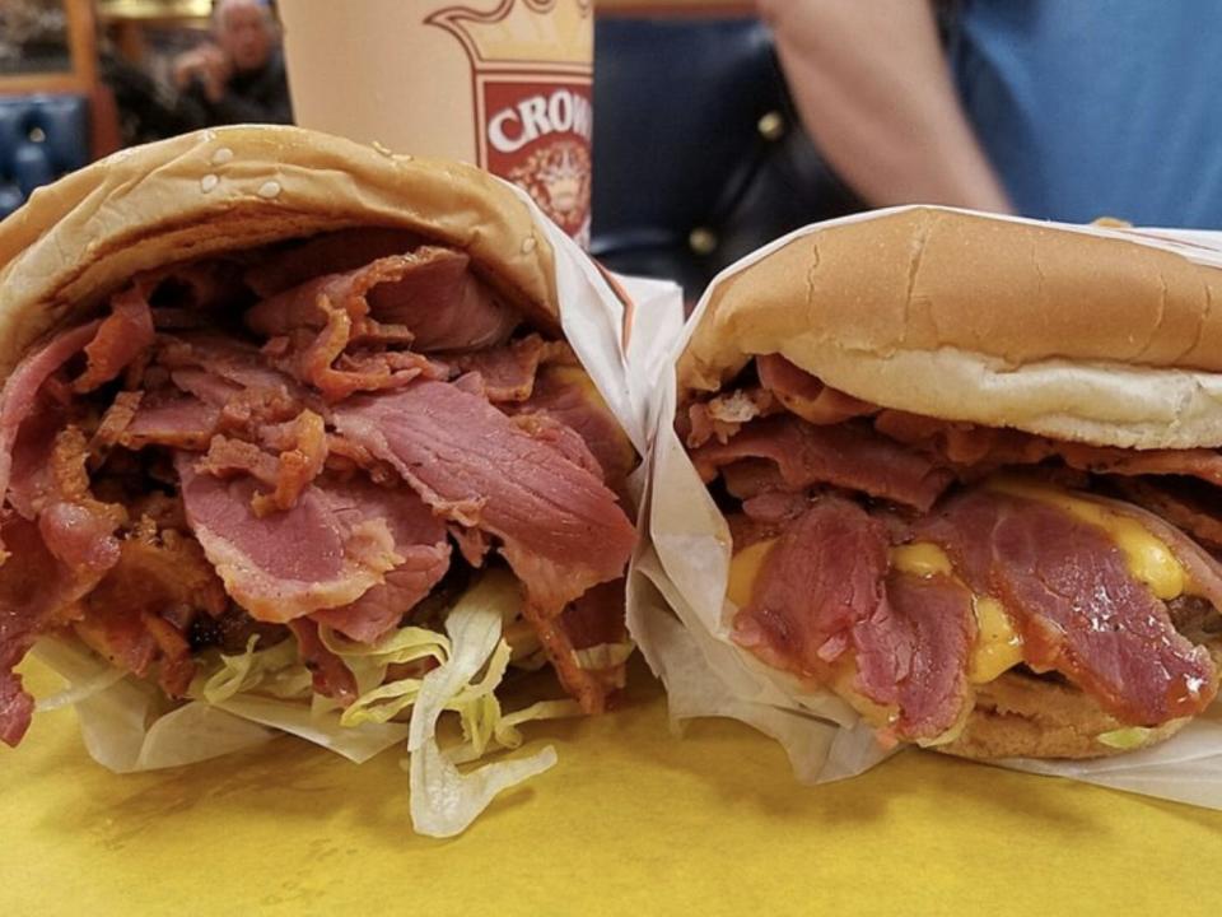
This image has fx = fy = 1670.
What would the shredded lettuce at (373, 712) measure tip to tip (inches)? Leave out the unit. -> 3.9
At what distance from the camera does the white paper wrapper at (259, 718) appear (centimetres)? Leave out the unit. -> 29.7
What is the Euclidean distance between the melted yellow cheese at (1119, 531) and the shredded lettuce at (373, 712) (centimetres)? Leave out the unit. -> 13.0
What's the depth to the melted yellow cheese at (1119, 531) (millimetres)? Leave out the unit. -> 283
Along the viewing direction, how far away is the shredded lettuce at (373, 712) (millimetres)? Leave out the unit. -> 285
